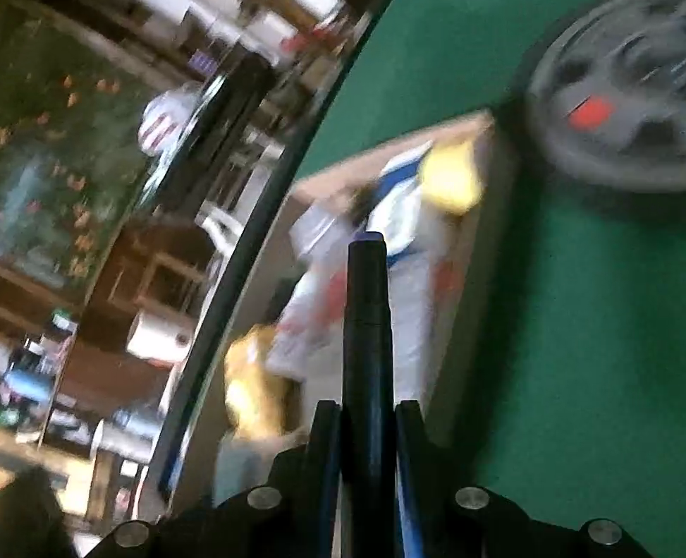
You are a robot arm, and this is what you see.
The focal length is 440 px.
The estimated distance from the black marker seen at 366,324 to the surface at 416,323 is 2.8 inches.
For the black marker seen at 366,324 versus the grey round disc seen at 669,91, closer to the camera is the black marker.
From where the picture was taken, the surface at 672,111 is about 6.3 inches away.
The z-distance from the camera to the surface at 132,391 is 94.0 inches.
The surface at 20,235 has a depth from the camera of 86.0 inches.
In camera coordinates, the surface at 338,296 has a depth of 9.7 inches.
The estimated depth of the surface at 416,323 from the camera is 7.6 inches.
